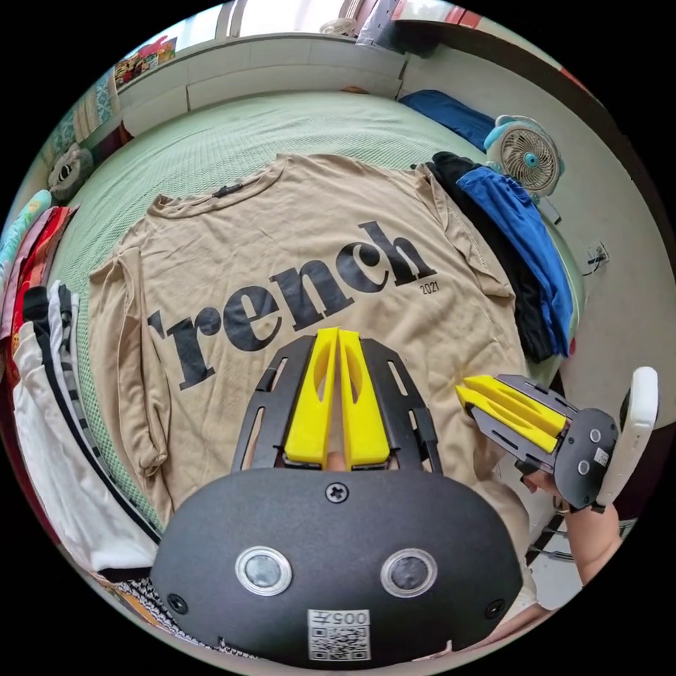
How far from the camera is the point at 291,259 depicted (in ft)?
0.752

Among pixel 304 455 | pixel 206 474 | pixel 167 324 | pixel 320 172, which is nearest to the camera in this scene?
pixel 304 455

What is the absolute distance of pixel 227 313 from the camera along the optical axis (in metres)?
0.200

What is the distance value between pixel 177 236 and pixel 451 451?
0.464 m

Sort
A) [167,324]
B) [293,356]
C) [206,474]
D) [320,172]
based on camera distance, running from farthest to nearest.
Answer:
[320,172], [167,324], [206,474], [293,356]

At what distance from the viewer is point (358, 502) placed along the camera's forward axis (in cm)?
4.5

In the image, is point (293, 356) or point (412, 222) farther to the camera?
point (412, 222)

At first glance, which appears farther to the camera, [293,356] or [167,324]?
[167,324]

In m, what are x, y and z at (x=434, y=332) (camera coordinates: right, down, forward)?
(0.117, -0.013, 0.235)

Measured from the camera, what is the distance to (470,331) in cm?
24.1

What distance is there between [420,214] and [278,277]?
262 mm

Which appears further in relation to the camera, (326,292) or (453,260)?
(453,260)

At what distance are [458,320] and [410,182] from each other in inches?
11.81

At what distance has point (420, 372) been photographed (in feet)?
0.713

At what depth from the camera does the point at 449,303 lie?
0.248 meters

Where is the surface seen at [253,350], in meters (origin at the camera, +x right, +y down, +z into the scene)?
(-0.093, 0.008, 0.197)

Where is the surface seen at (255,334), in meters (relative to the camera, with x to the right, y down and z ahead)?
(-0.093, -0.010, 0.202)

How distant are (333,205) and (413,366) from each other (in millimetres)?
260

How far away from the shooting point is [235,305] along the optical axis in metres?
0.204

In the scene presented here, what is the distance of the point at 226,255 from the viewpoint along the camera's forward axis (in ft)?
0.704

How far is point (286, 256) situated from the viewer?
0.229 meters

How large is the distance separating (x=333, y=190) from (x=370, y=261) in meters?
0.154

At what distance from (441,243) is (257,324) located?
11.71 inches
